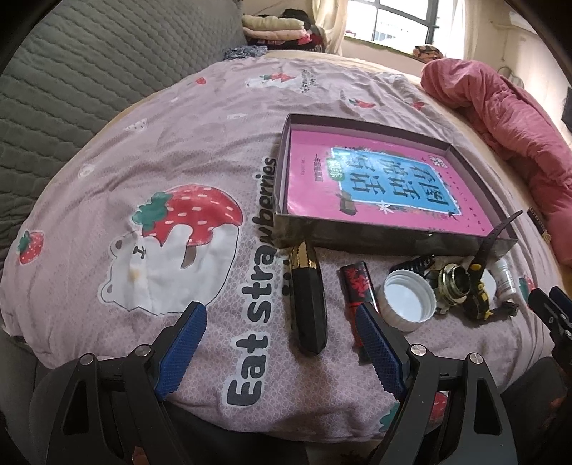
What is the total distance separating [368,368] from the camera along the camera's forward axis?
0.133m

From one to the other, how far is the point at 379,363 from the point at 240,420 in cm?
10.5

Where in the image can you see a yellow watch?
(477, 286)

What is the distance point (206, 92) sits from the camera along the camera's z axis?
1.451 ft

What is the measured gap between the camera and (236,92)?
1.439 ft

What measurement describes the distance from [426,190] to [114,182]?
0.423m

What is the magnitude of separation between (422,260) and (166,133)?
15.99 inches

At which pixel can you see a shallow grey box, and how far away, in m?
(390, 234), 0.166 m

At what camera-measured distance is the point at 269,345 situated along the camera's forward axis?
0.143 metres

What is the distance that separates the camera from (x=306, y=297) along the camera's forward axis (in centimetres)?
14.8

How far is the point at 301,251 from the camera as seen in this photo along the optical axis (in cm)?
16.7

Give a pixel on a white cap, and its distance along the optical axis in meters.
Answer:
[408,300], 0.157 meters

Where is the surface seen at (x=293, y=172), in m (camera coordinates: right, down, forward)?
(0.013, -0.083, 0.243)

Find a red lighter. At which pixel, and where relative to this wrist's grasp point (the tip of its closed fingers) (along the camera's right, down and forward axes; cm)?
(358,290), offset (5.9, 0.0, 3.1)

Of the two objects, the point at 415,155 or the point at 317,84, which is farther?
the point at 317,84

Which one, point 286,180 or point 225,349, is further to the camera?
point 286,180

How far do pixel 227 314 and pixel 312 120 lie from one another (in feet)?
0.986

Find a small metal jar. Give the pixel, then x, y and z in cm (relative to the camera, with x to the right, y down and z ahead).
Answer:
(454,283), at (13.9, 3.1, 13.6)

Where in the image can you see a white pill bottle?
[506,277]

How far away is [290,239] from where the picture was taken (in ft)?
0.595

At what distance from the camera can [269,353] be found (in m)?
0.140

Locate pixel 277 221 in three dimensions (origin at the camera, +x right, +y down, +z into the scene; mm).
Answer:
(-4, -18, 169)

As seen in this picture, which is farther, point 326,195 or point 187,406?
point 326,195
